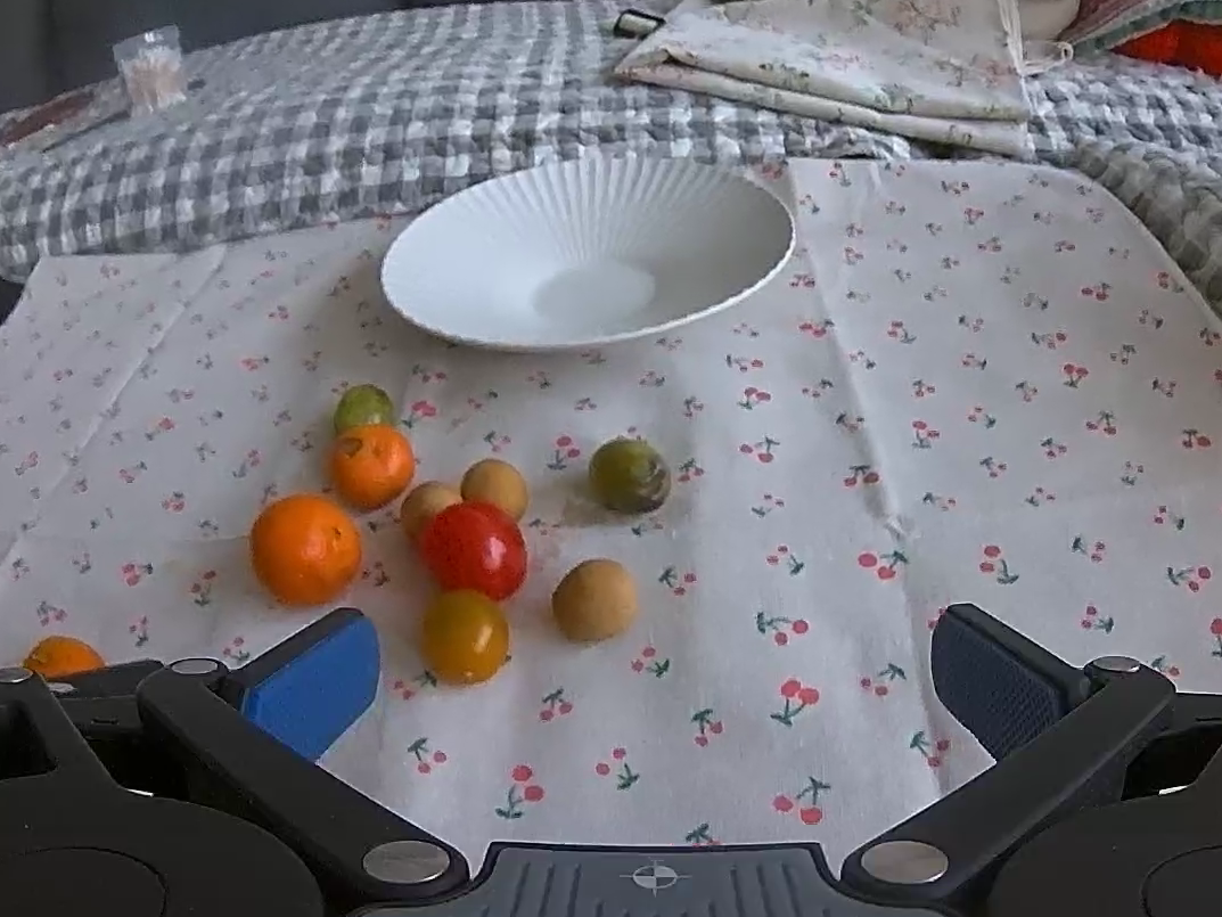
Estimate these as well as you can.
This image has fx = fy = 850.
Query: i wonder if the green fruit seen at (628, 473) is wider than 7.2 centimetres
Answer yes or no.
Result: no
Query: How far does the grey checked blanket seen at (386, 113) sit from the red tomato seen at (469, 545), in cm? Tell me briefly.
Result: It's about 41.4 centimetres.
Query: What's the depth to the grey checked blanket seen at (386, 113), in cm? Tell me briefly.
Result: Looks like 57.3 centimetres.
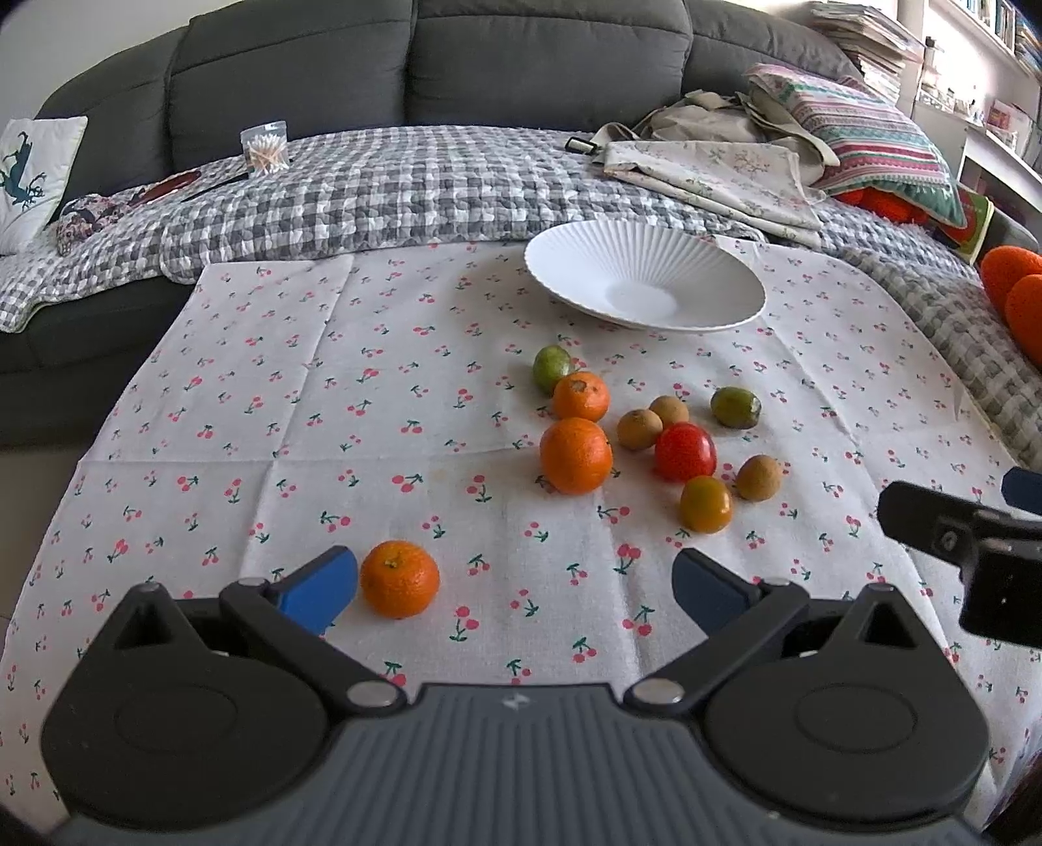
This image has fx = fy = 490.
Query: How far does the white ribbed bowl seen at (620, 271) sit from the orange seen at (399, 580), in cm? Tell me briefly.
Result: It's about 35.9 centimetres.
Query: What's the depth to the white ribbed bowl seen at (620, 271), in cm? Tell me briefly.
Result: Looks like 43.9 centimetres.
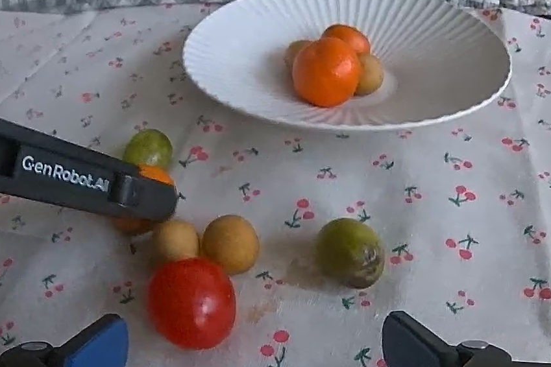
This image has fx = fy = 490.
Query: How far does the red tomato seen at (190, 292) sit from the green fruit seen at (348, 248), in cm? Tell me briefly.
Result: It's about 6.7 centimetres.
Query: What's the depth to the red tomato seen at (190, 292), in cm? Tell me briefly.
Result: Looks like 18.2 centimetres.
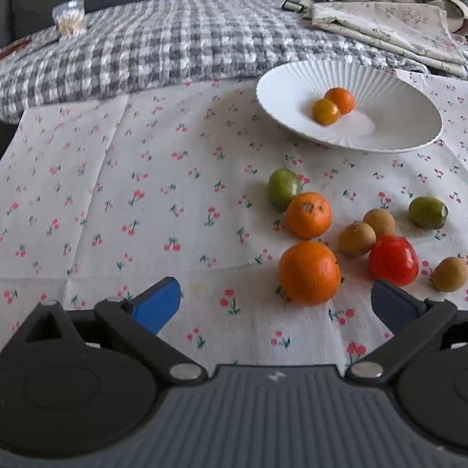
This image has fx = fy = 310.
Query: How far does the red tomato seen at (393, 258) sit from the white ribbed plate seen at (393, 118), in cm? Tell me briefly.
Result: It's about 21.2 centimetres.
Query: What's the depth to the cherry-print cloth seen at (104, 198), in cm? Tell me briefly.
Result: Looks like 25.5 centimetres.
